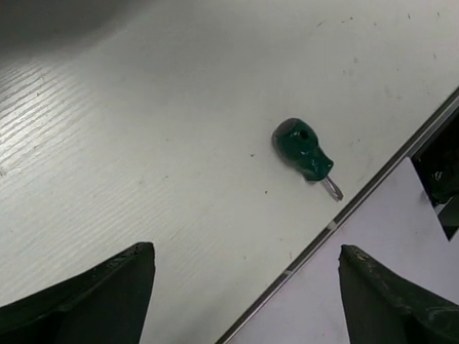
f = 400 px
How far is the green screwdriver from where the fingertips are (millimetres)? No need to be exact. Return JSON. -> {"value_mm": 206}
